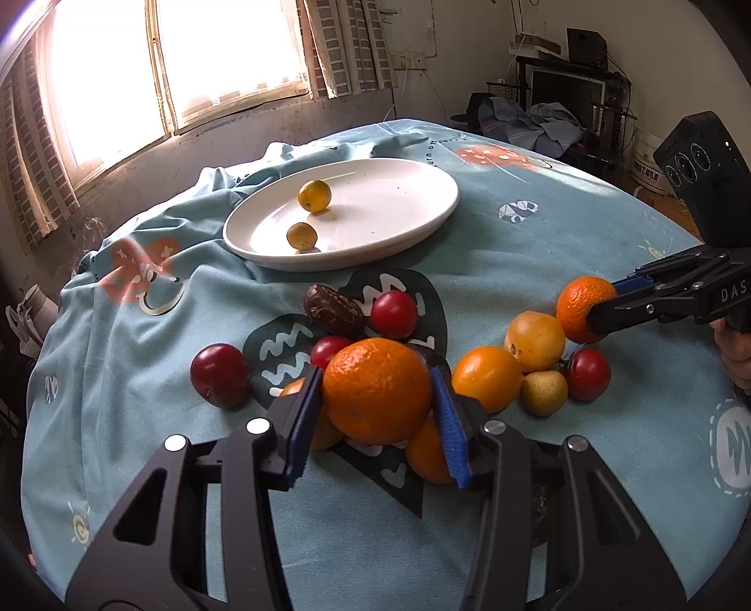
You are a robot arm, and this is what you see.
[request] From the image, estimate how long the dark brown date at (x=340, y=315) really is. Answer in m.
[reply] 0.042 m
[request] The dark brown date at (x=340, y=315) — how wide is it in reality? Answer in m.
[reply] 0.024 m
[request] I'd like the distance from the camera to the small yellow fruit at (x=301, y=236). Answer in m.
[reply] 0.257 m
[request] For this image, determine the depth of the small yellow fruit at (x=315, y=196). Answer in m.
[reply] 0.306 m
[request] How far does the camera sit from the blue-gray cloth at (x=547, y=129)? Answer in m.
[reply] 0.842 m
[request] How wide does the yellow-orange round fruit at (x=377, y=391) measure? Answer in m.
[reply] 0.042 m
